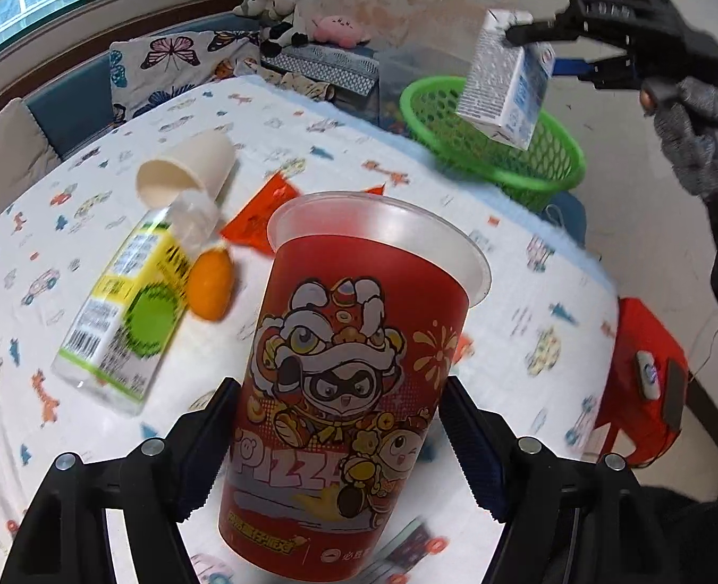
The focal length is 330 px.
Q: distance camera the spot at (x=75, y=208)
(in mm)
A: 258 millimeters.
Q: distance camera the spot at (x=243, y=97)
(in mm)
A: 416 millimeters.
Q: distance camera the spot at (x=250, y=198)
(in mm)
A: 279 millimeters.
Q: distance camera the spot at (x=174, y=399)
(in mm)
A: 172 millimeters.
